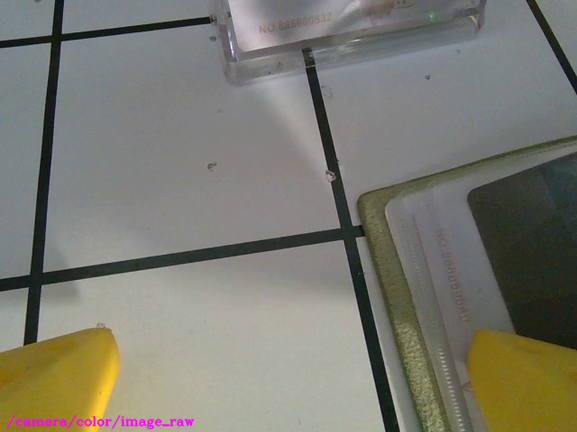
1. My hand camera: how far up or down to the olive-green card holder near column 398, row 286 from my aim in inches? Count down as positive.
-0.3
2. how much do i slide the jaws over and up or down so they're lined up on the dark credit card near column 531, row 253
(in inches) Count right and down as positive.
[2.7, -0.7]
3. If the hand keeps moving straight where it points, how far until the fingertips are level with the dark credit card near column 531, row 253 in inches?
0.7
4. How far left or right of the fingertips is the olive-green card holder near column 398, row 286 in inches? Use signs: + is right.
1.3
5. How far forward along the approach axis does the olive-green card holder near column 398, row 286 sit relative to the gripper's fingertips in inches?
0.7
